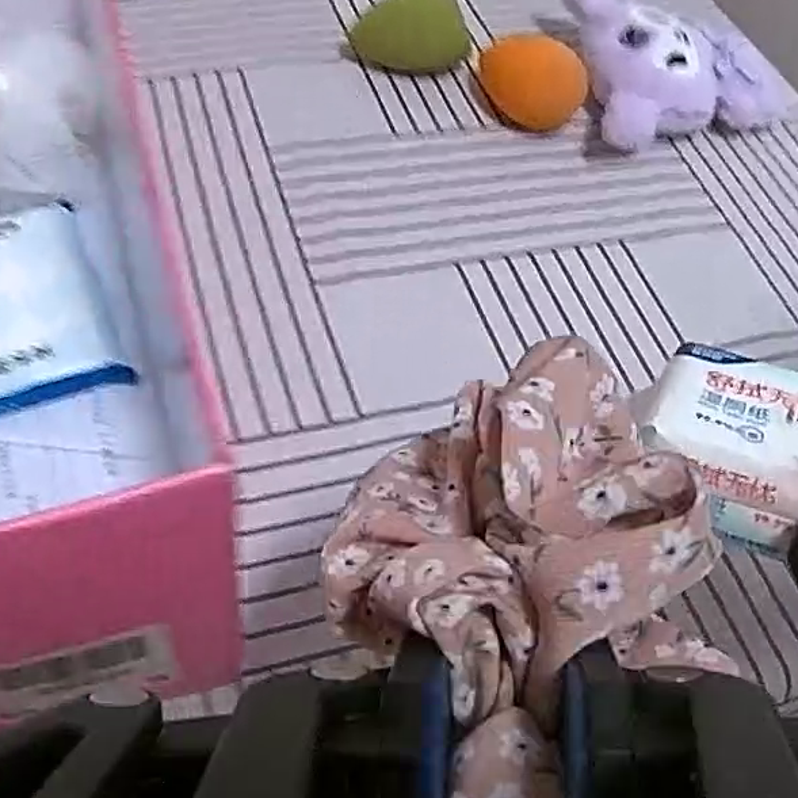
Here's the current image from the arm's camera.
**Question:** To blur out the part of the pink floral cloth at column 520, row 537 for privacy, which half of the image should I blur, right or left?
**Answer:** Right

**Question:** With left and right reversed by mistake, which of the orange soft ball at column 535, row 77 or the green soft ball at column 415, row 29 would be picked as 'the one on the left'?
**Answer:** The orange soft ball

**Question:** Which direction, left or right as seen by the camera, moves the orange soft ball at column 535, row 77 horizontally farther from the green soft ball at column 415, row 29?
**Answer:** Right

**Question:** Is the pink floral cloth at column 520, row 537 closer to the left or right edge of the photo?
**Answer:** Right

